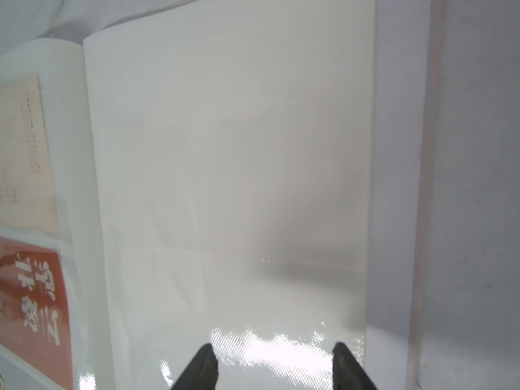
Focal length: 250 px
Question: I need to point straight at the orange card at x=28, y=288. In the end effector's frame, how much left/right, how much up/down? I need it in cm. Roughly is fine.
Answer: left by 20 centimetres, then down by 5 centimetres

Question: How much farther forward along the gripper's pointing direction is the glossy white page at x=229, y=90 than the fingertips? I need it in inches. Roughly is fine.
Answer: 3 inches

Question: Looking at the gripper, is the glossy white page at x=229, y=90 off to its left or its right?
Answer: left

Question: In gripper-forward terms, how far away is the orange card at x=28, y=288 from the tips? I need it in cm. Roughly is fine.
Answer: 9 centimetres

